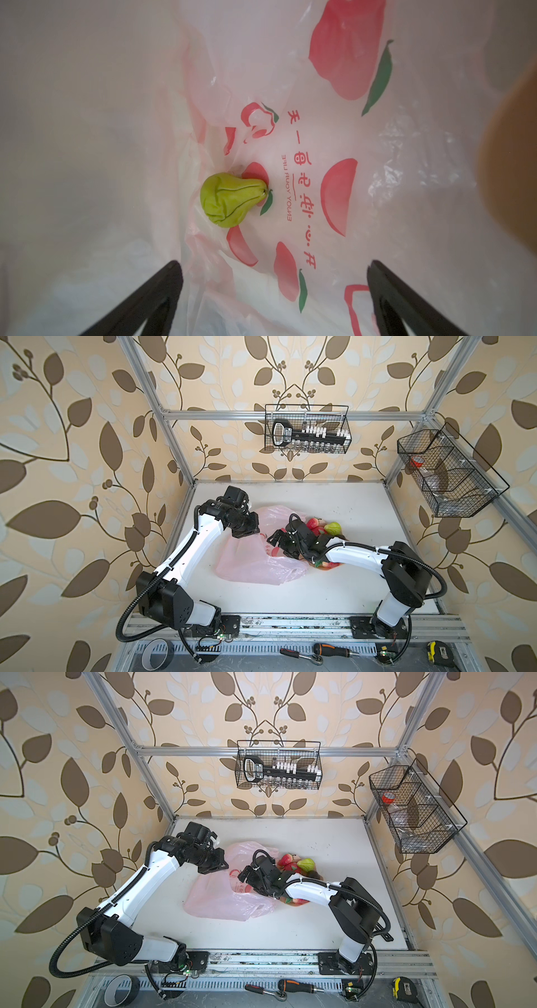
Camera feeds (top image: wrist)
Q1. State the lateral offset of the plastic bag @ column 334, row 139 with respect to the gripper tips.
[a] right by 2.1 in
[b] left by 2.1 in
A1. a

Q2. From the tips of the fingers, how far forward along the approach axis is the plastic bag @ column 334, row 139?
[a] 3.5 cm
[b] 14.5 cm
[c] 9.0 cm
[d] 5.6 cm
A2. c

